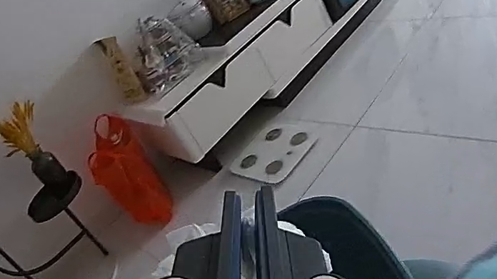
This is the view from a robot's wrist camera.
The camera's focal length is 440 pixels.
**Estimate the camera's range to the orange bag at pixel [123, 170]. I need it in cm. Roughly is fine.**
Looks like 151cm.

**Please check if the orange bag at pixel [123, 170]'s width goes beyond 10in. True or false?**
False.

